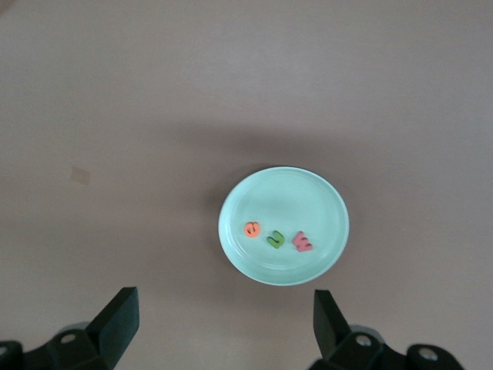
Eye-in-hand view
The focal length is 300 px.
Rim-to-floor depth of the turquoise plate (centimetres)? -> 2 centimetres.
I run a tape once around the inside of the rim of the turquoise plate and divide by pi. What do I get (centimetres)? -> 19 centimetres.
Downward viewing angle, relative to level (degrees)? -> 74°.
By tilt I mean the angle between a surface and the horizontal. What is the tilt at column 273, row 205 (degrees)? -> 1°.
